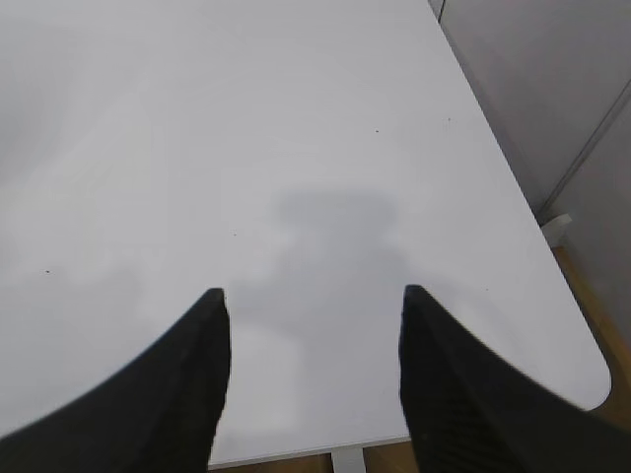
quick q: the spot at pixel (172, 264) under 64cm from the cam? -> yes
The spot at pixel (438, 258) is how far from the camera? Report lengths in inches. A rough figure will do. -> about 15in
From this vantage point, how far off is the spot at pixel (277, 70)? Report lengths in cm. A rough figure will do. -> about 50cm
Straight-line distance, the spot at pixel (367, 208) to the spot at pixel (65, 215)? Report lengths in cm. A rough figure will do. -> about 24cm
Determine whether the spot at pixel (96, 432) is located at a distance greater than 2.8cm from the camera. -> yes
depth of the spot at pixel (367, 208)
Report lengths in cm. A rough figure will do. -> about 40cm
